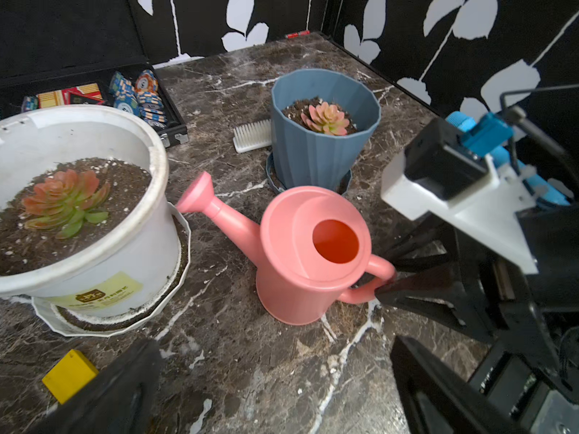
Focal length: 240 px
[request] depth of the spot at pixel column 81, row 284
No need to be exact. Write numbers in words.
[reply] Seventeen centimetres.
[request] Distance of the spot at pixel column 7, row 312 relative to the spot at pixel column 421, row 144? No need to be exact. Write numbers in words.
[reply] Forty centimetres.
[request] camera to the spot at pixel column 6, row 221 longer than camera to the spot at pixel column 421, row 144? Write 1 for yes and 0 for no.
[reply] 1
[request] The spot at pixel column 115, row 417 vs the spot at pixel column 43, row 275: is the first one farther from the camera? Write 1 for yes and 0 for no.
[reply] 0
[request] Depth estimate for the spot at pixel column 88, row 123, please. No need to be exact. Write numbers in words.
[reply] Twenty-two centimetres.
